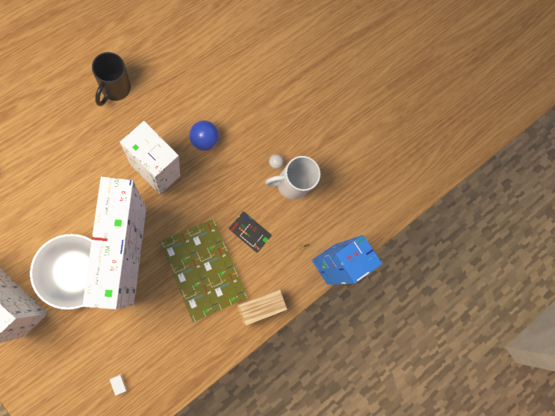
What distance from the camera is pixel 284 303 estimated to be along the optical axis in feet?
3.68

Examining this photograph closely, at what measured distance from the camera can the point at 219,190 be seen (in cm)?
119.1

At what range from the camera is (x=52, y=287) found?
3.580ft

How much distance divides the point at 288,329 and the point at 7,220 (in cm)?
116.1

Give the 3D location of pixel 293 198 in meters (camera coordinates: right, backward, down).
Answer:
(0.036, -1.200, -0.022)

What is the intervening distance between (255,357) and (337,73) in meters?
1.14

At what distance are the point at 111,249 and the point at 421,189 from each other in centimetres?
75.6

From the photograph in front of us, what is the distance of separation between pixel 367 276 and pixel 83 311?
48.73 inches

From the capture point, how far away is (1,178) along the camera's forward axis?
3.664ft

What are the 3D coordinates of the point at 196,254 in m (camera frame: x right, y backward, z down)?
(-0.177, -1.148, 0.102)

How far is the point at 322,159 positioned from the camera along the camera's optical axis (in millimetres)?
1242

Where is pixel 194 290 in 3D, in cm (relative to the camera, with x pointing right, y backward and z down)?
(-18.0, -113.5, 18.0)

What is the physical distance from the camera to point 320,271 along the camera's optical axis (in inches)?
46.63

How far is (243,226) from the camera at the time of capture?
46.66 inches

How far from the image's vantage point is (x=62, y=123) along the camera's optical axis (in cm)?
115.6

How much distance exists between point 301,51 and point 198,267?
576 millimetres

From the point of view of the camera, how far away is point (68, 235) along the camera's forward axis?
1088mm

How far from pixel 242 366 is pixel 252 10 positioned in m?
1.26
